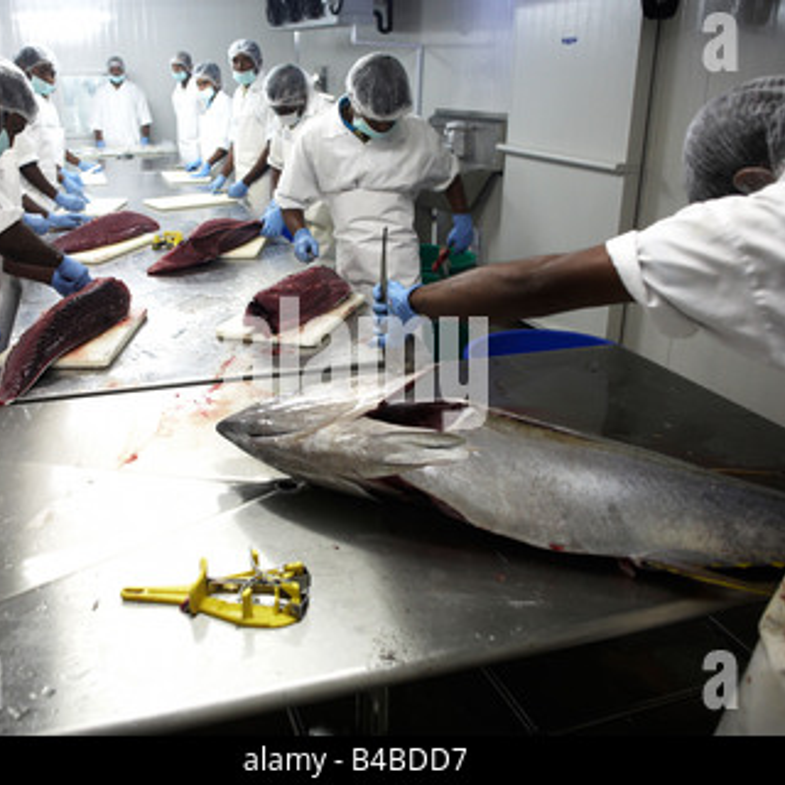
**Question:** What's the camera's distance to the large tuna fish at (523, 479), in meters? Answer in JSON.
**Answer:** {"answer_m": 1.59}

**Question:** I need to know which of the point at (435, 656) and the blue plastic bucket at (528, 342) is farther from the camera. Answer in JSON.
**Answer:** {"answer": "blue plastic bucket at (528, 342)"}

**Question:** Estimate the distance that separates the large tuna fish at (523, 479) and the blue plastic bucket at (528, 342). [meters] Answer in JSON.
**Answer:** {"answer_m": 1.27}

**Question:** Find the distance between the point at (619, 114) and the camera. [meters] Answer in JSON.
**Answer:** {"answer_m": 3.63}

**Question:** If I drew a straight line from the point at (482, 486) to the point at (619, 114), how long would it be, in meters? Answer in JSON.
**Answer:** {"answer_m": 2.50}

**Question:** Tell me the distance between the camera and the point at (150, 513). [meters] Answer in JSON.
**Answer:** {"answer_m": 1.66}

**Question:** Where along the depth axis is the point at (482, 486), counting from the camera, in meters? Answer in JSON.
**Answer:** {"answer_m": 1.59}

